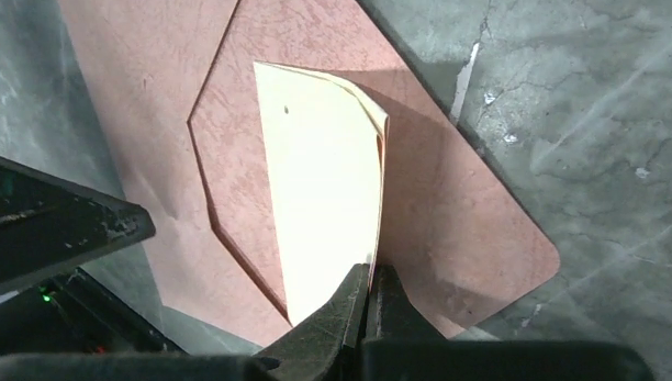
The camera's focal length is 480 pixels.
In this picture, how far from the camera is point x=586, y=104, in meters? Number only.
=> 0.094
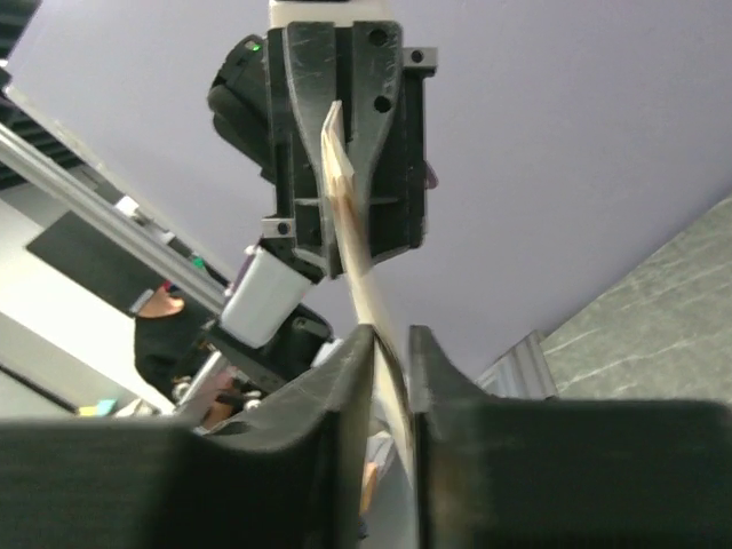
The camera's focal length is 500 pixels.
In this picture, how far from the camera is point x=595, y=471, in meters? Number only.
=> 0.030
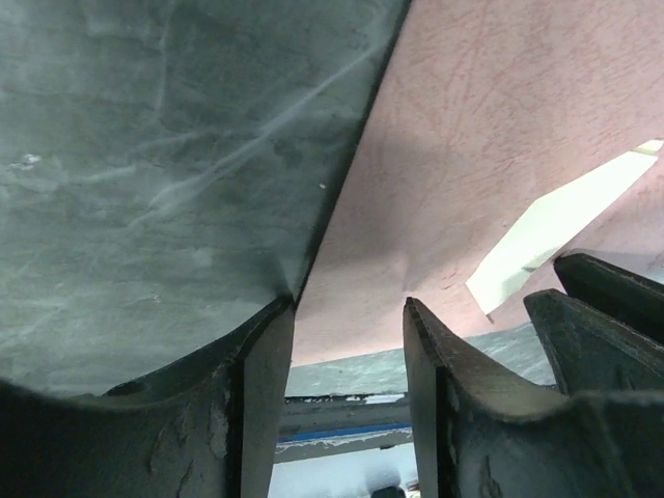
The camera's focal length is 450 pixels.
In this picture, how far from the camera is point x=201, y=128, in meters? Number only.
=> 0.088
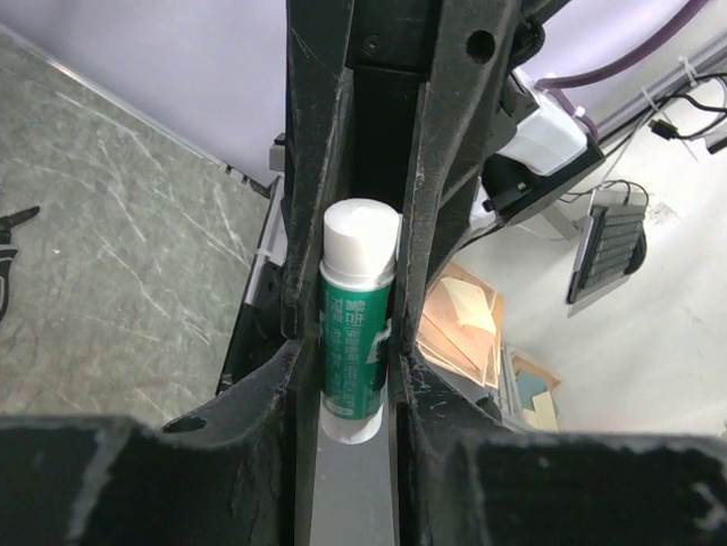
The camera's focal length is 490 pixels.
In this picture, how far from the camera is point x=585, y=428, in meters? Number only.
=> 1.777
